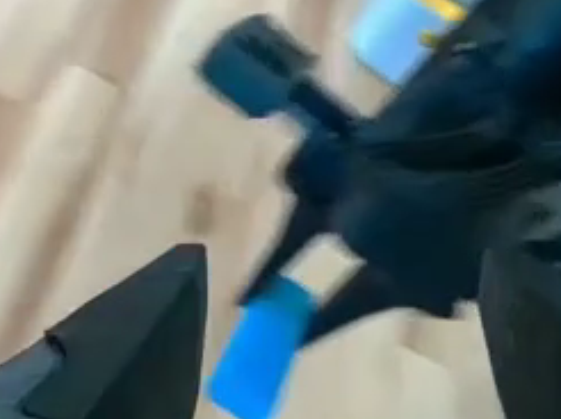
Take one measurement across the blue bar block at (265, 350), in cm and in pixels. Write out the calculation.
Real size ≈ 2.6 cm
Endpoints: (234, 335), (289, 362)
Size in pixels = √((289 - 234)² + (362 - 335)²) = 61 px
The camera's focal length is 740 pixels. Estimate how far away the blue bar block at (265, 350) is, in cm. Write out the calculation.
Distance = focal length × real size / size in pixels = 740 × 2.6 / 61 = 31.5 cm
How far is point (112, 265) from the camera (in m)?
0.394
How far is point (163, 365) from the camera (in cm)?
7.7
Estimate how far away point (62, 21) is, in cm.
46.5
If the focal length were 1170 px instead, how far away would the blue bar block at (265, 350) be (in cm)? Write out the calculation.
Distance = focal length × real size / size in pixels = 1170 × 2.6 / 61 = 49.9 cm
